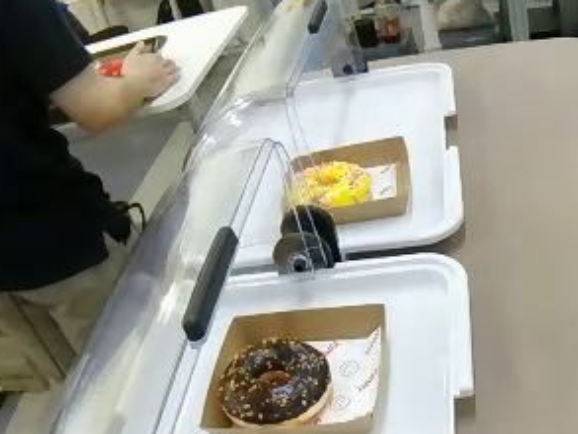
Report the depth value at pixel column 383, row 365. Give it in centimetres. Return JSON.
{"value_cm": 57.3}
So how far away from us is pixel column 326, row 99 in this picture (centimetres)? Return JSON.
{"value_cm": 105.4}
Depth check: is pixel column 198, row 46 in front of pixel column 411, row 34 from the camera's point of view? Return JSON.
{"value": true}
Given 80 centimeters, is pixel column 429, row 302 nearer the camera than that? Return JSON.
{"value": true}
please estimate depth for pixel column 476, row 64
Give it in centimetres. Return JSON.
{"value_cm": 107.1}
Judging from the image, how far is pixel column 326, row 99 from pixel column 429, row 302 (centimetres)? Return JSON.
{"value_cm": 49.8}
